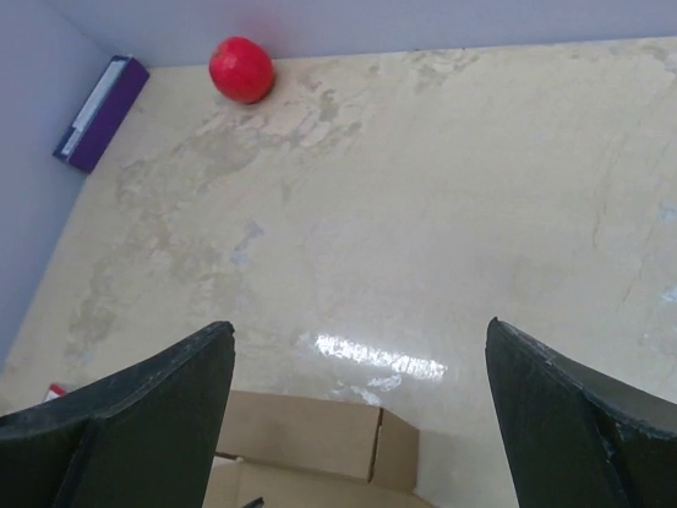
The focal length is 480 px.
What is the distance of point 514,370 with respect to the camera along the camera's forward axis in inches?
4.57

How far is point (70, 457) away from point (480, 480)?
0.38m

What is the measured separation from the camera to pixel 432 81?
535mm

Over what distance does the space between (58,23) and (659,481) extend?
0.89 metres

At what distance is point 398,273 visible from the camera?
0.47 m

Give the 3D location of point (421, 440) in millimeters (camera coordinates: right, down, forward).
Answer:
(72, 161, 406)

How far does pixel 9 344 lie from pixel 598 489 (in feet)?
2.78

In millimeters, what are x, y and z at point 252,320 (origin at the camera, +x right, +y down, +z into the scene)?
(-93, 72, 529)

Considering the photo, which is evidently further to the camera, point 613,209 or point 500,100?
point 500,100

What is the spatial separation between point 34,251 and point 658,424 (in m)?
0.85

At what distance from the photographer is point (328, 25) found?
1.886 feet

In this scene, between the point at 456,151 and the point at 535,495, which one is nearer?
the point at 535,495

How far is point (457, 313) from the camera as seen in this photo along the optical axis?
43.1 centimetres

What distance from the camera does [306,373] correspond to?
0.48 metres

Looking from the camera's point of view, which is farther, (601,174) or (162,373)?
(601,174)

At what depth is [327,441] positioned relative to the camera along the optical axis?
0.34 metres

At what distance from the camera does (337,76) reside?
60.2 centimetres

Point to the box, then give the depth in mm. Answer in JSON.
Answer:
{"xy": [316, 442], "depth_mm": 349}
